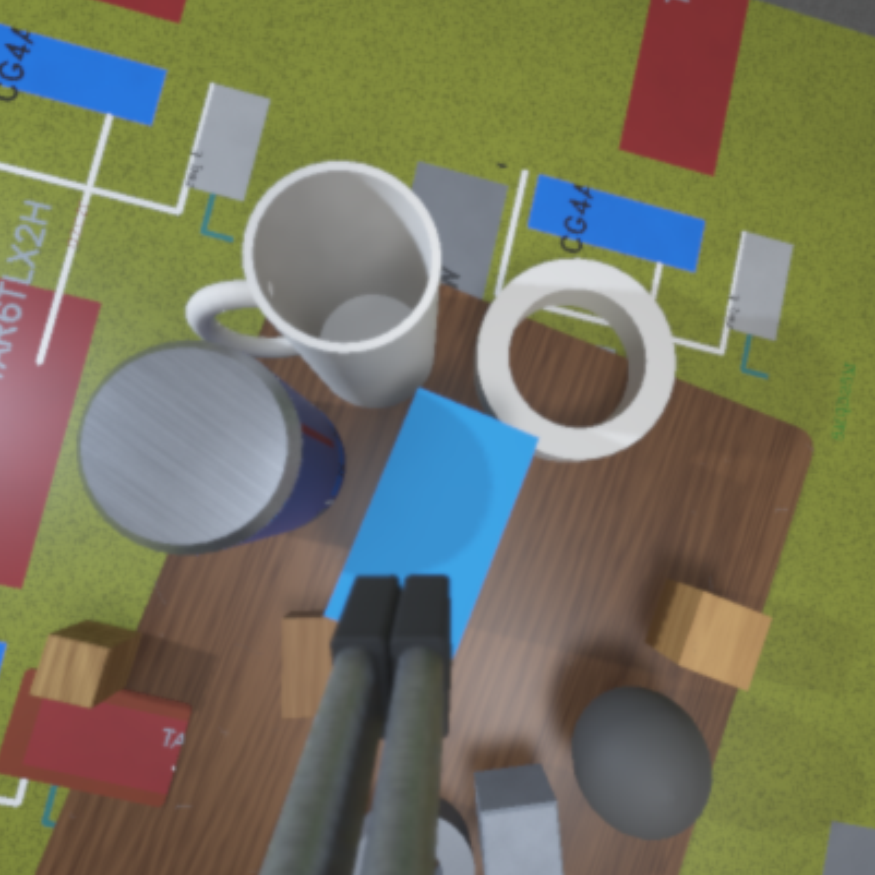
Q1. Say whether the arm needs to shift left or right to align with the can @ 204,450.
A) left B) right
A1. A

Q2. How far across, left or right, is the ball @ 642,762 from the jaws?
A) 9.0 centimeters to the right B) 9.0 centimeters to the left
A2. A

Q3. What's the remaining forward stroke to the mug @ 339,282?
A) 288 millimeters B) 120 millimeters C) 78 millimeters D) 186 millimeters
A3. D

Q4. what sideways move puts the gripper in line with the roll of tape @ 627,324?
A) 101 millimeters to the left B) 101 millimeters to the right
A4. B

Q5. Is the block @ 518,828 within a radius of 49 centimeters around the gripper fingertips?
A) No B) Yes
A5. B

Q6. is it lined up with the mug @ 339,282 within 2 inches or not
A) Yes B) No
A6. B

